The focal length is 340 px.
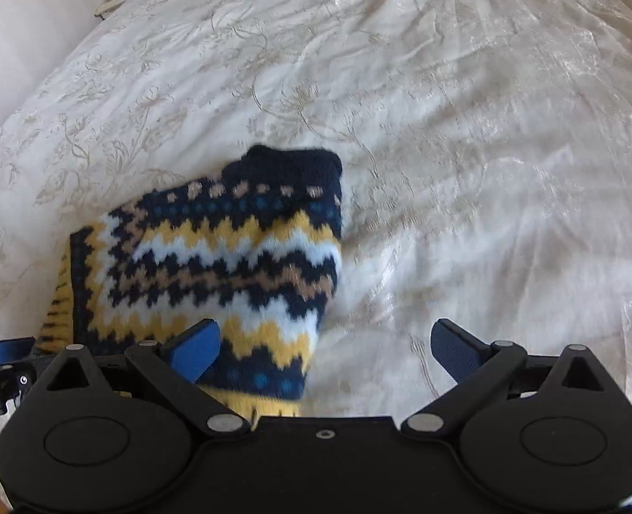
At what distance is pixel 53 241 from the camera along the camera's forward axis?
289 mm

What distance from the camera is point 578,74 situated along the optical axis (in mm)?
242

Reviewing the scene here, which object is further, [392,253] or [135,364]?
[392,253]

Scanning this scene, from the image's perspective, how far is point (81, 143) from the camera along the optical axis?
35.5 centimetres

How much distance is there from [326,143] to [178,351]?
227mm

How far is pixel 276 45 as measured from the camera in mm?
368

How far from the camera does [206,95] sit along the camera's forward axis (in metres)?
0.337

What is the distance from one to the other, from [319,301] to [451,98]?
0.777ft

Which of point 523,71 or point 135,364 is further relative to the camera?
point 523,71

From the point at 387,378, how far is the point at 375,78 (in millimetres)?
282

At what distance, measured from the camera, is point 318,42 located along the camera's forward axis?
35.8 cm

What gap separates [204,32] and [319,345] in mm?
498

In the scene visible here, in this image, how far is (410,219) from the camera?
0.729 ft

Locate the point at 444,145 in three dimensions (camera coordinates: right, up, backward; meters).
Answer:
(0.104, 0.090, -0.250)

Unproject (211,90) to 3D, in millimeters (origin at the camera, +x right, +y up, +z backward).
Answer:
(-121, 188, -340)

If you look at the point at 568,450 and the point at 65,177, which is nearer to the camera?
the point at 568,450

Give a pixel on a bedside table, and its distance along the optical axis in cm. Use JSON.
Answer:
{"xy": [116, 3], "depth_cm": 95.7}

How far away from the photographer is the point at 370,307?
0.200 m
